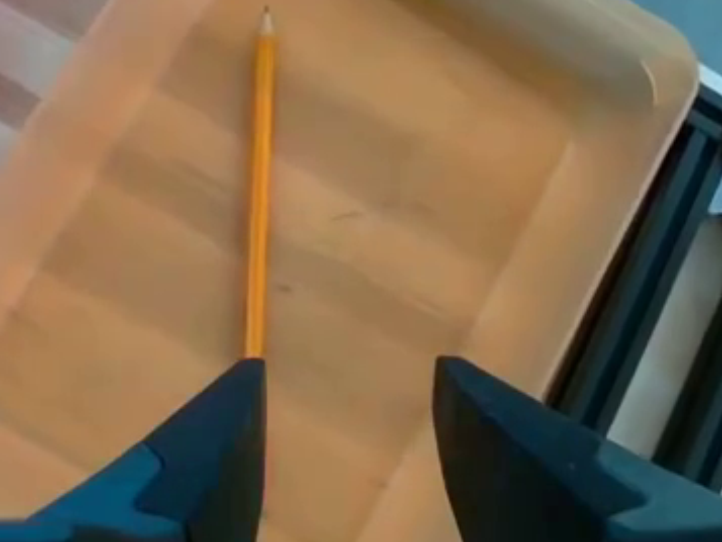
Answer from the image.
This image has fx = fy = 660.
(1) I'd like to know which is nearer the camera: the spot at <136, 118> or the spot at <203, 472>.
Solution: the spot at <203, 472>
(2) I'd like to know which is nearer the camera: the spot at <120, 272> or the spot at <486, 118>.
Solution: the spot at <120, 272>
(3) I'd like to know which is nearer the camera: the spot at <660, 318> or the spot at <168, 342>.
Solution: the spot at <168, 342>
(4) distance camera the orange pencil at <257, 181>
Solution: 0.267 metres
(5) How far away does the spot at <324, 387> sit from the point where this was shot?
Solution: 0.272 metres
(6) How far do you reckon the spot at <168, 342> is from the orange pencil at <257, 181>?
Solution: 0.075 metres
